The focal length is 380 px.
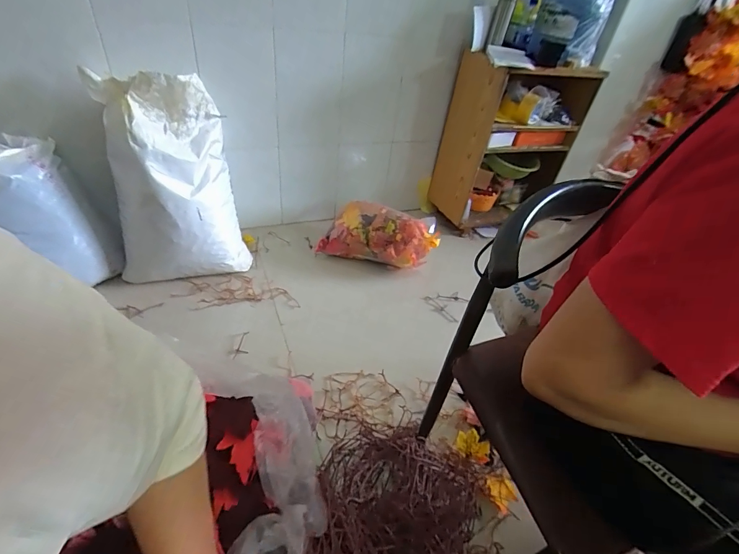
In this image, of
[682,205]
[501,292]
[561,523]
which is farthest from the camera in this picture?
[501,292]

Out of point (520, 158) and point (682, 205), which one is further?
point (520, 158)

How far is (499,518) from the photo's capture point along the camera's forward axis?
898 millimetres

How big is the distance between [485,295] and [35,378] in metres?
0.56

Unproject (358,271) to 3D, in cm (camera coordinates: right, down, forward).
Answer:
(-4.8, -2.2, 158.3)

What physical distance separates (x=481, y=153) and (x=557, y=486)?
52.86 inches

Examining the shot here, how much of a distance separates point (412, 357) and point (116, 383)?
3.820 feet

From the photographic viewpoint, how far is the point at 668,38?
171.7cm

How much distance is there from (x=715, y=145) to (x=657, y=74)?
2125mm

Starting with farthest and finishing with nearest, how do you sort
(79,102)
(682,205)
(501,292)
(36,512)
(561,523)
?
(79,102) > (501,292) > (561,523) > (682,205) > (36,512)

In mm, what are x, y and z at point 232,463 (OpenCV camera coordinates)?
(-223, 303, 620)

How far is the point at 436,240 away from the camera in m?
1.51

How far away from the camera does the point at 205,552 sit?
1.052 ft

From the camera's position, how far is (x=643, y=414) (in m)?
0.36

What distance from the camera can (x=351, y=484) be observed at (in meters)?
0.87

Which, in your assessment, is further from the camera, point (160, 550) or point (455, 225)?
point (455, 225)

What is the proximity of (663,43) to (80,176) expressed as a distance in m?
2.48

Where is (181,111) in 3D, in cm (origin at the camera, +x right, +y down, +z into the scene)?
(-57.1, -50.5, 116.0)

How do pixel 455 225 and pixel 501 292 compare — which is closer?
pixel 501 292

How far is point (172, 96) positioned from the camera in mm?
1119

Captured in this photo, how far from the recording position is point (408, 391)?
3.814 feet

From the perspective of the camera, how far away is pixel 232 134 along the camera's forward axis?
6.198 ft

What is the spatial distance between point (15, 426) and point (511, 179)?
1977 millimetres
